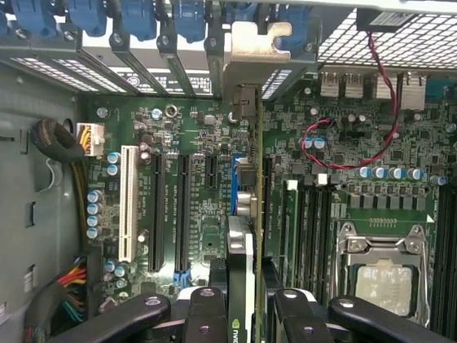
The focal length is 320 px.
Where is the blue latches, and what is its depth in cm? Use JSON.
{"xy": [140, 13], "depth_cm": 12.2}
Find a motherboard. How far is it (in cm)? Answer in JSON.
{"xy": [189, 131], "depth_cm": 24.6}
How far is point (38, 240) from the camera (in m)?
0.198
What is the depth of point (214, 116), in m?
0.246
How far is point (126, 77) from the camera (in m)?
0.191
